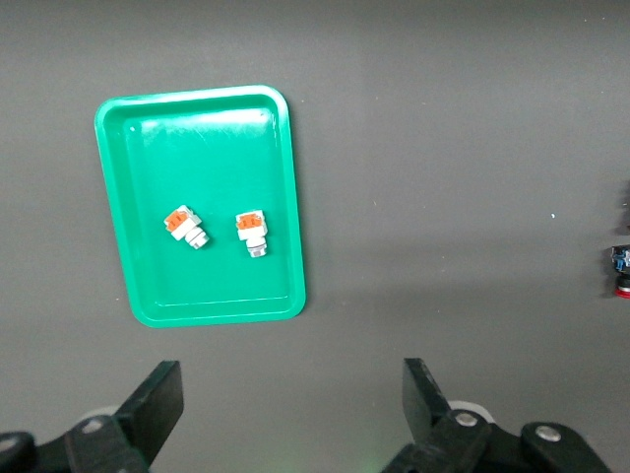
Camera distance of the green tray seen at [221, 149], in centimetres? approx. 54.6 cm
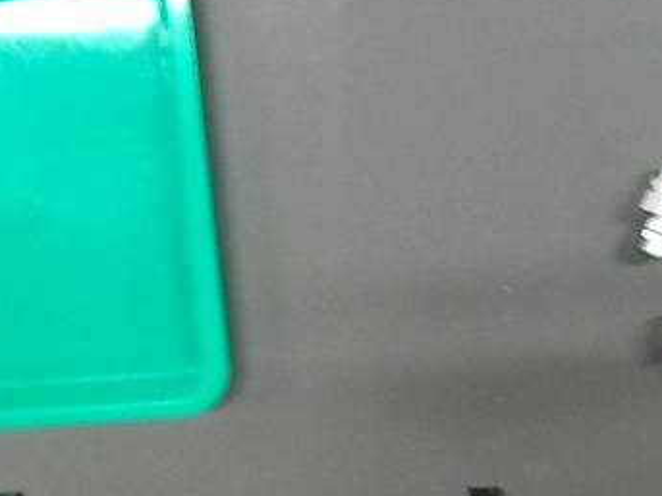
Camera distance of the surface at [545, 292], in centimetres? approx. 56.5 cm
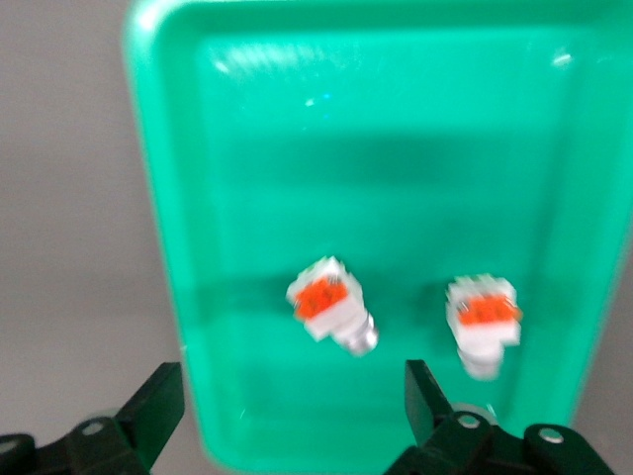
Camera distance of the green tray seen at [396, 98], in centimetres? approx. 21.6 cm
